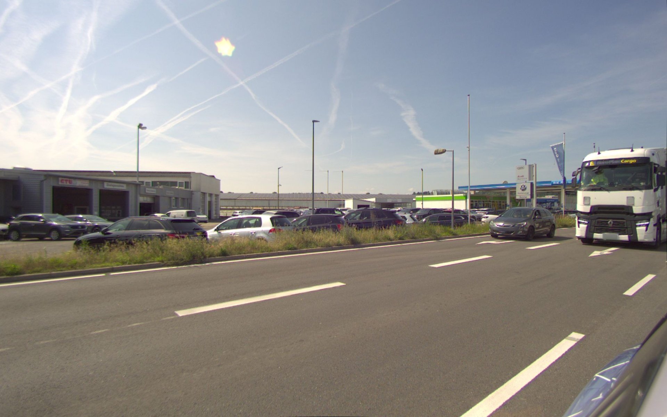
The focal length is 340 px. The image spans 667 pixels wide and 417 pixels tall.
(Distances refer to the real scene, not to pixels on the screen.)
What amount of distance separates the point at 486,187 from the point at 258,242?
58.8m

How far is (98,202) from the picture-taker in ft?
115

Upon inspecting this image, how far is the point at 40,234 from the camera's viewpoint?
19.7 m

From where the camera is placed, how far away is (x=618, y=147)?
1390 centimetres

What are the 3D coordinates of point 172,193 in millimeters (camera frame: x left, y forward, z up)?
(20639, 45400, 1467)

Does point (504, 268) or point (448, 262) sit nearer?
point (504, 268)

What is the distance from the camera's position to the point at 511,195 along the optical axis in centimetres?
7252

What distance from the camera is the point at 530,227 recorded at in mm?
15218

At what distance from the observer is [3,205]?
25591 millimetres

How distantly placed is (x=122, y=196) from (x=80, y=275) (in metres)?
33.1

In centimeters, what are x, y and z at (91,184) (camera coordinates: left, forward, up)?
(2026, 2943, 164)

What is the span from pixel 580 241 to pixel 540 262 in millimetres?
7798

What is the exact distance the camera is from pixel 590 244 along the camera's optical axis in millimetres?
13874

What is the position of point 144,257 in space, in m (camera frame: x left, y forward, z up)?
(4.23, 7.91, -1.17)

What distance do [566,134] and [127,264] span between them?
113 ft

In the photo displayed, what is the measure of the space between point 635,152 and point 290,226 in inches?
529

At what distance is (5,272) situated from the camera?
20.5 feet

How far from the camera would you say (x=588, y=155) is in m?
14.5

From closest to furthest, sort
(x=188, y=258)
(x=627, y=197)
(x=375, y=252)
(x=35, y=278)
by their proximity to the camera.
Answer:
(x=35, y=278) → (x=188, y=258) → (x=375, y=252) → (x=627, y=197)

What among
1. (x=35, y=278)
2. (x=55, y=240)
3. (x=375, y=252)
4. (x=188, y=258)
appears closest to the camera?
(x=35, y=278)

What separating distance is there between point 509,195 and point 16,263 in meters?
66.1

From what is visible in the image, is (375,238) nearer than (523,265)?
No

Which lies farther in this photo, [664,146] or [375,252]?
[664,146]
